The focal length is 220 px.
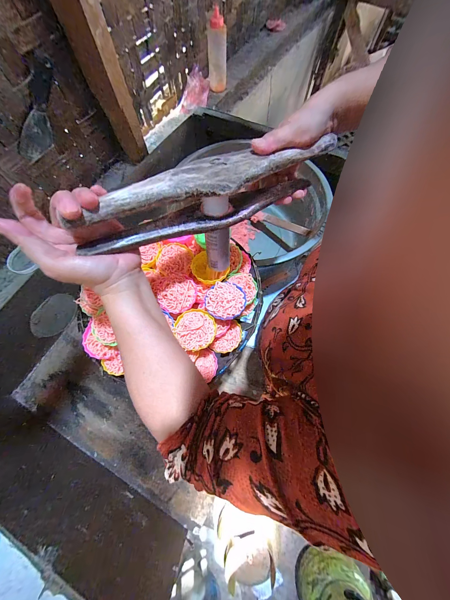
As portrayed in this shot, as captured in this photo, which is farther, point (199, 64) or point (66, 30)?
point (199, 64)

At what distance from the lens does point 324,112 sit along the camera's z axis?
0.249 m

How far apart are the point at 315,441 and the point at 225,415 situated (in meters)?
0.083

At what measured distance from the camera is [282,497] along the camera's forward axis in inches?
6.42

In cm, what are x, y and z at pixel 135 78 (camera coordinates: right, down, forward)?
(-25.5, -62.9, 62.9)

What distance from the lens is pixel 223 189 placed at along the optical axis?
0.221m

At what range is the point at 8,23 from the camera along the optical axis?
376 mm

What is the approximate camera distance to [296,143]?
24.8 centimetres

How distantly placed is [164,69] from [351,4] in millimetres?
1083

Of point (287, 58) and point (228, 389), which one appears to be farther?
point (287, 58)

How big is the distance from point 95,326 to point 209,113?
697 mm

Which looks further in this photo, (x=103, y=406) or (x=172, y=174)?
(x=103, y=406)

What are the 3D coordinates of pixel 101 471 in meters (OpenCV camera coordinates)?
(-0.267, 0.371, 0.479)

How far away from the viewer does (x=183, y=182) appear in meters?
0.213

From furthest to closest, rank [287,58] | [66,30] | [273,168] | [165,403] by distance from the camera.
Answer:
1. [287,58]
2. [66,30]
3. [273,168]
4. [165,403]

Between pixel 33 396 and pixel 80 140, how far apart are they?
65.8cm

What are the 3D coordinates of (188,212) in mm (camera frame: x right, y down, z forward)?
(-43, -103, 261)

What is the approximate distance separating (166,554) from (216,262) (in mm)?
496

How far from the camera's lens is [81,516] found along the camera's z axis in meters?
0.370

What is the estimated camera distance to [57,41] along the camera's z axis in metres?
0.440

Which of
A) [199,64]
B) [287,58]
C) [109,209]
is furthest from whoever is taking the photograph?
[287,58]

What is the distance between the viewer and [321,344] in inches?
9.80

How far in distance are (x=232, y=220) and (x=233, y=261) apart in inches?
4.80
